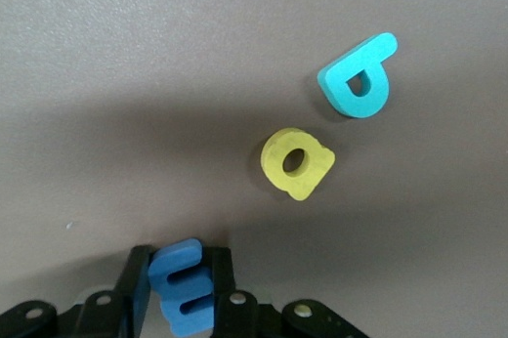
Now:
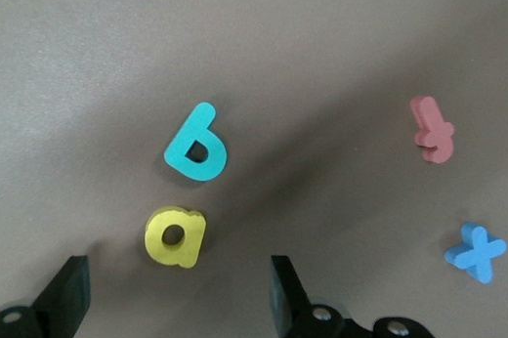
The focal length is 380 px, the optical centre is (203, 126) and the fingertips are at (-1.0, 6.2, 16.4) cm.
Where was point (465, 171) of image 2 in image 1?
out of view
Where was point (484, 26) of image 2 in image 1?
out of view
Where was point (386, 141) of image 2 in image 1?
out of view
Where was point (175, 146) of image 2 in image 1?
[340, 68]
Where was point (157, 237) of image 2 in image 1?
[280, 156]
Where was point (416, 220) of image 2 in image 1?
out of view
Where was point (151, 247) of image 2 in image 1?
[270, 163]
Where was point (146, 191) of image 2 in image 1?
[283, 104]
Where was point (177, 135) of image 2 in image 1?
[347, 57]
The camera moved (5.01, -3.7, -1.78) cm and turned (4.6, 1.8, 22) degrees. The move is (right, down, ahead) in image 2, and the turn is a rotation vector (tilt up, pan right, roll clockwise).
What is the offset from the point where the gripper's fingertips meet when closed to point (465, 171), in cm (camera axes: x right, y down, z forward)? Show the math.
In image 1: out of view, so can't triangulate
Depth by eye ≈ 19.5 cm
Right of the camera ≈ 13.6 cm
Down from the camera ≈ 2.3 cm
Offset = (right, down, depth) − fingertips = (13.6, 2.3, 19.5) − (-1.0, 6.2, 16.4) = (14.6, -3.9, 3.1) cm
Is that point where the fingertips would close? no
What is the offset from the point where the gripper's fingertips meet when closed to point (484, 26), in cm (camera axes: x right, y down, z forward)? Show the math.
In image 1: out of view, so can't triangulate
Depth by eye ≈ 19.3 cm
Right of the camera ≈ 14.5 cm
Down from the camera ≈ -5.1 cm
Offset = (right, down, depth) − fingertips = (14.5, -5.1, 19.3) − (-1.0, 6.2, 16.4) = (15.5, -11.3, 2.9) cm
Is that point where the fingertips would close? no
